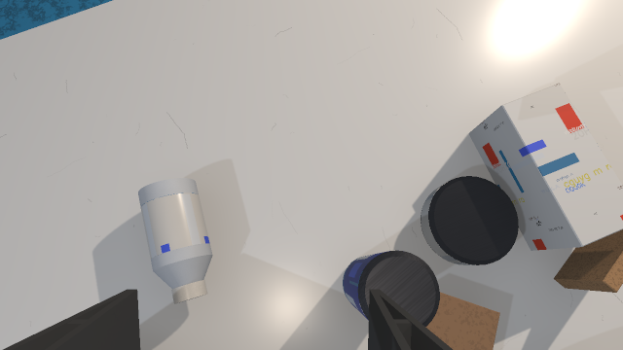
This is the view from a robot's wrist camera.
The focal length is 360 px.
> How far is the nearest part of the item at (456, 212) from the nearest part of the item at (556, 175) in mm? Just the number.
10
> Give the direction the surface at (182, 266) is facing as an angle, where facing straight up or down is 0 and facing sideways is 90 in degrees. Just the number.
35
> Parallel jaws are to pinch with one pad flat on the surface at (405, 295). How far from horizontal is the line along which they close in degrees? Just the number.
90
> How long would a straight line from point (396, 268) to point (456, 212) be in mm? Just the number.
138
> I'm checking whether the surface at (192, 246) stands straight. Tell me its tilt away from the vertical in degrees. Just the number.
50
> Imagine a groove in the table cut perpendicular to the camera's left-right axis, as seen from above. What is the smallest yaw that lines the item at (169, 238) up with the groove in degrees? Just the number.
16
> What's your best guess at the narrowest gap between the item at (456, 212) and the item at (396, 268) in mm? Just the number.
45
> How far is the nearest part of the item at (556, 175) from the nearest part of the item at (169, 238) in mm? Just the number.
292
